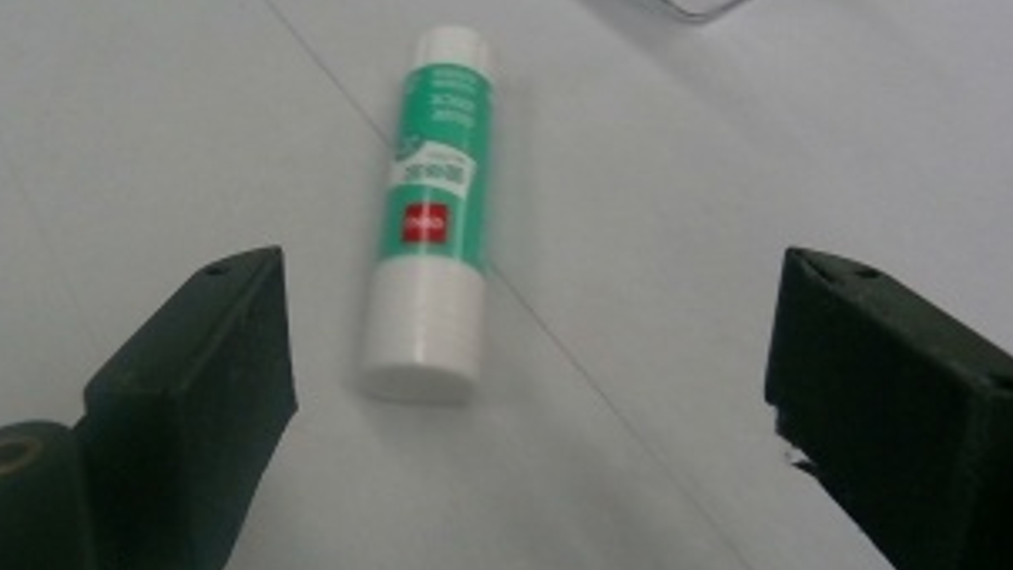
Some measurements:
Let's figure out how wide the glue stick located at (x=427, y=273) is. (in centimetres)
2.1 centimetres.
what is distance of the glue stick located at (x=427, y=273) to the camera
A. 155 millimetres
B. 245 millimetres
A
